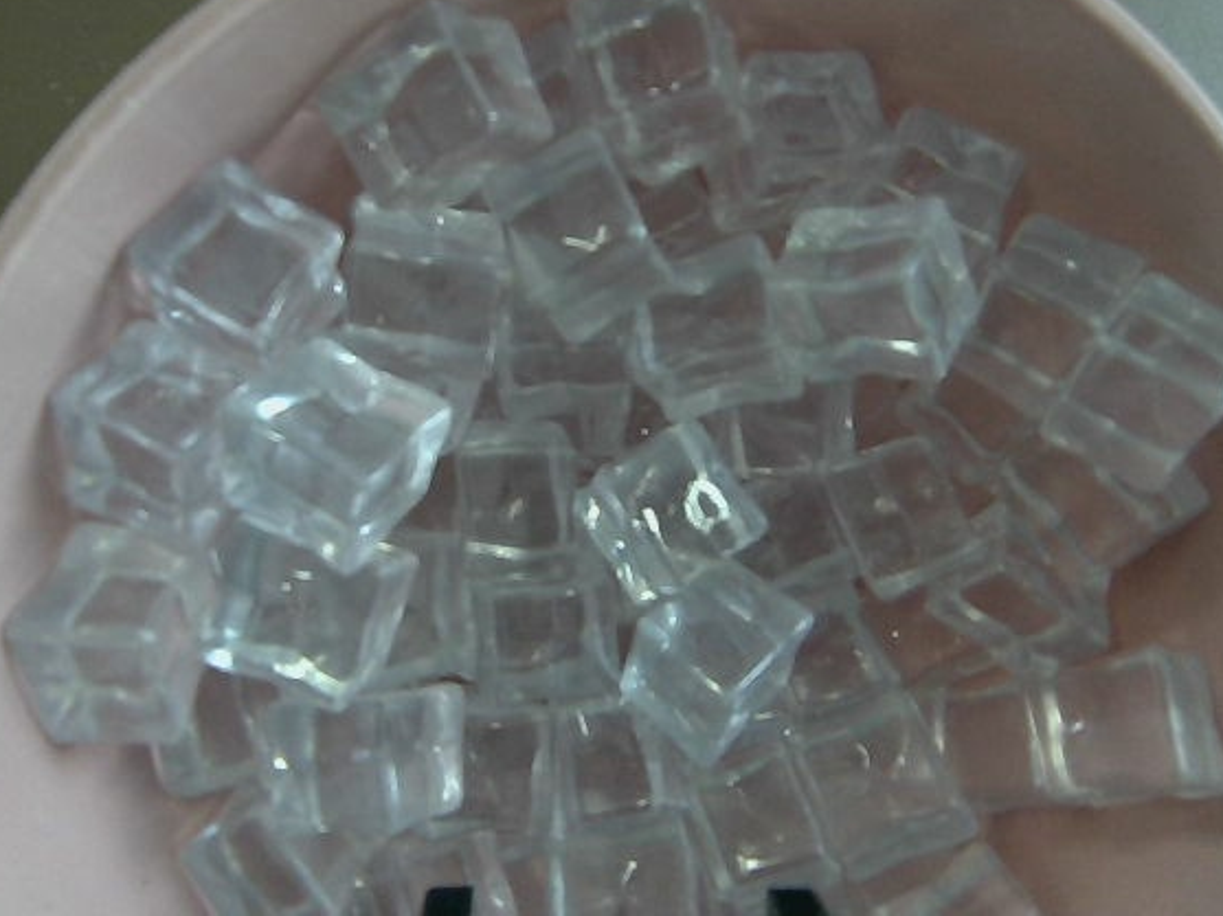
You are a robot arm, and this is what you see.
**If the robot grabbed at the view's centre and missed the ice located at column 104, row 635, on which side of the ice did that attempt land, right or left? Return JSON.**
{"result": "right"}

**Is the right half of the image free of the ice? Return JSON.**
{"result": "yes"}

